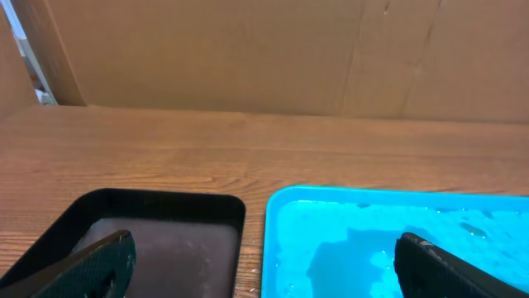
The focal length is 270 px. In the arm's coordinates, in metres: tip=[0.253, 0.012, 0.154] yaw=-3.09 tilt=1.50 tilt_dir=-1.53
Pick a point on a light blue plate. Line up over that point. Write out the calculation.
Light blue plate: pixel (335, 227)
Spot straight below the gripper: below the image
Gap right in the image ≈ 0.092 m
Gap up in the image ≈ 0.164 m
Image right, in the arm's axes = (cos(yaw), sin(yaw)) = (cos(-3.09), sin(-3.09)) = (-0.999, -0.052)
Image up, in the arm's axes = (-sin(yaw), cos(yaw)) = (0.052, -0.999)
Move = gap right * image right + gap up * image up = 0.092 * (-0.999, -0.052) + 0.164 * (0.052, -0.999) = (-0.083, -0.169) m
Goal = tip + move = (0.253, 0.012) + (-0.083, -0.169) = (0.170, -0.157) m
Length of the move = sqrt((-0.083)^2 + (-0.169)^2) = 0.188 m
Lined up already (within 0.02 m)? 0.188 >= 0.02, so no
